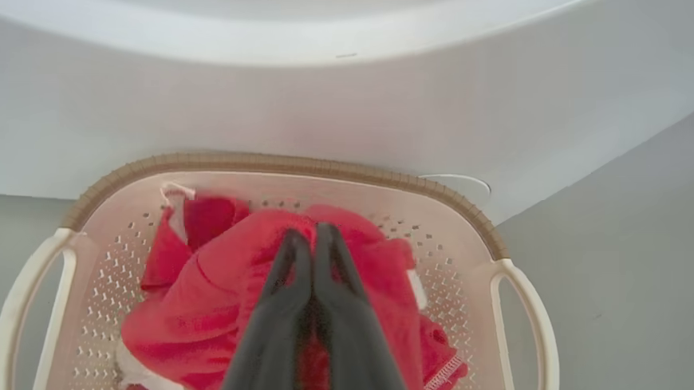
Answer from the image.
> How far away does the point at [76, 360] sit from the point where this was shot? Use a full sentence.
From the viewpoint of this photo, the point at [76, 360] is 23.8 cm away.
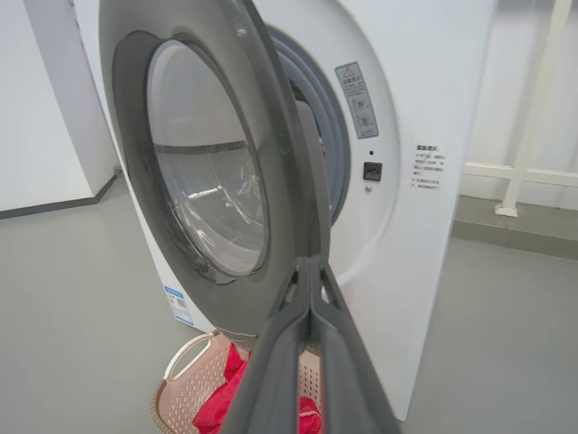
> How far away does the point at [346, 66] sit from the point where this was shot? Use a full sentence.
From the viewpoint of this photo, the point at [346, 66] is 34.5 cm away.
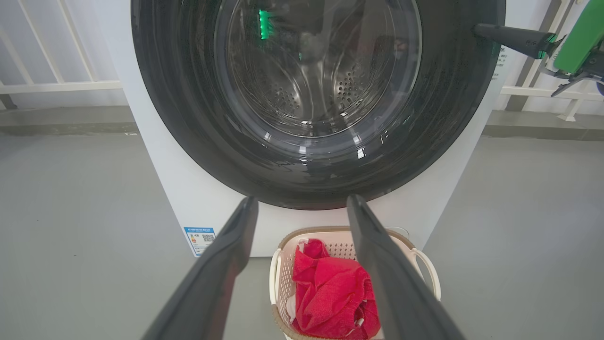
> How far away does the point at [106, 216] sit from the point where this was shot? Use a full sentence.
From the viewpoint of this photo, the point at [106, 216] is 66.8 cm away.
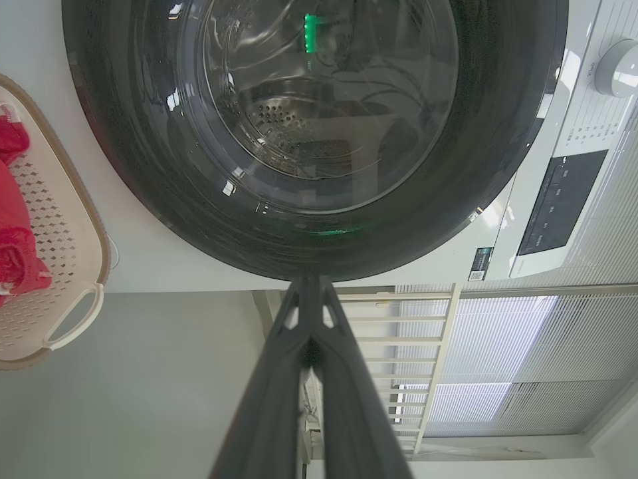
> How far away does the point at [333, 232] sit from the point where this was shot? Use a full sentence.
From the viewpoint of this photo, the point at [333, 232] is 48.5 cm away.
